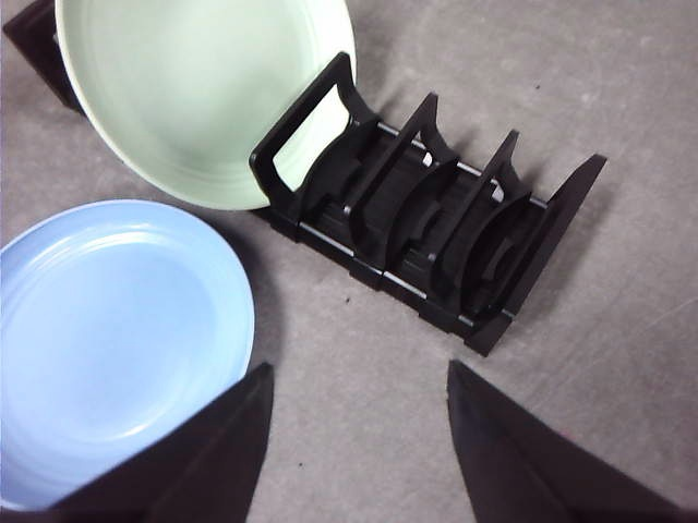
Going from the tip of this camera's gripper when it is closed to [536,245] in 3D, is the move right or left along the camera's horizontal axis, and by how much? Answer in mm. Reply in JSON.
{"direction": "right", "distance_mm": 98}

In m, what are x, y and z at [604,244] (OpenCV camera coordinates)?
(0.174, -0.011, 0.348)

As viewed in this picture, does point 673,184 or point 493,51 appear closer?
point 673,184

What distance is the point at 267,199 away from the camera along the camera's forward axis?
13.04 inches

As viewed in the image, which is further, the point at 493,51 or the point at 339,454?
the point at 493,51

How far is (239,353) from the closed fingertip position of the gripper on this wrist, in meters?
0.202

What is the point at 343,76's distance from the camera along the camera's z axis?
33.4 cm

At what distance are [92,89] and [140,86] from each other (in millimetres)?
33

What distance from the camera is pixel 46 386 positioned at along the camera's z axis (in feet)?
1.039

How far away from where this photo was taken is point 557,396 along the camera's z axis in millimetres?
308

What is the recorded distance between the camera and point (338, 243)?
0.329 meters

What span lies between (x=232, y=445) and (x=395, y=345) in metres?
0.238

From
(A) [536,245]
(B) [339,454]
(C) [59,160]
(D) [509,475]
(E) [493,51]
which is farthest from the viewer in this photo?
(E) [493,51]

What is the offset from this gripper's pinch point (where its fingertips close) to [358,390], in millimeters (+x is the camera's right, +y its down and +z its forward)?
(-1, 54, 191)

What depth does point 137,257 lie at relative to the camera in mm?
350

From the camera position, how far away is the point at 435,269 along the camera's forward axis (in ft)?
0.914

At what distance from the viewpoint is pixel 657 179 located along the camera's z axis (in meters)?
0.369

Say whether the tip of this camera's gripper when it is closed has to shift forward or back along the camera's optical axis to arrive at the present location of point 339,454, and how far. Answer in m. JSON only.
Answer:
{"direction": "forward", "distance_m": 0.175}

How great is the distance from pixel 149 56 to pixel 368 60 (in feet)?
0.639

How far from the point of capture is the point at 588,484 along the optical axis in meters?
0.070

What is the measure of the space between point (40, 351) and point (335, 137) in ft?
0.816

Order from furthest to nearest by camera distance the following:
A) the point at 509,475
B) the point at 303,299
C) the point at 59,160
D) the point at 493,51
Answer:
the point at 493,51 → the point at 59,160 → the point at 303,299 → the point at 509,475

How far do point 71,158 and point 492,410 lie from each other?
0.410 m

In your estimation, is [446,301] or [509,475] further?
[446,301]

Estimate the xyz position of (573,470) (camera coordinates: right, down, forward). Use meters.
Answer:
(0.032, 0.031, 0.074)

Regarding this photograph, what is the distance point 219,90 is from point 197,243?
104 mm

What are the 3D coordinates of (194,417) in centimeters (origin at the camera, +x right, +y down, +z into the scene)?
(-3.1, 3.0, 9.3)
